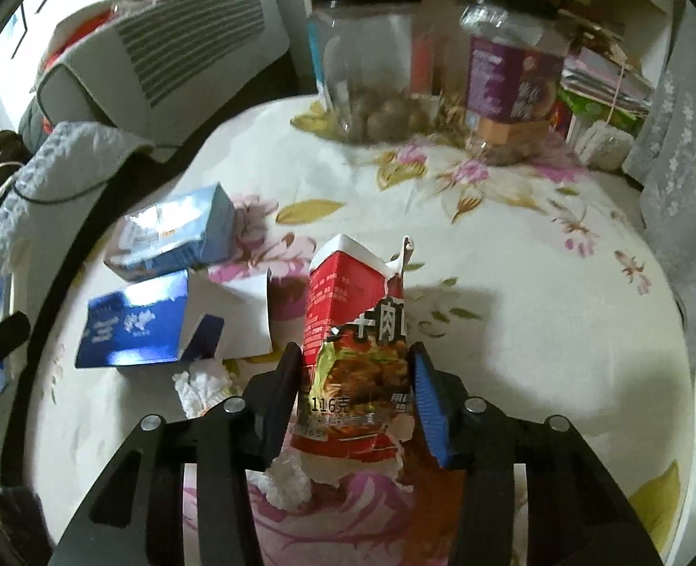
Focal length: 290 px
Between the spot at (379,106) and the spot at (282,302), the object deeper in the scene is the spot at (379,106).
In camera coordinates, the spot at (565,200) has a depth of 18.9 cm.
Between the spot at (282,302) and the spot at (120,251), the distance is 15.6 cm.
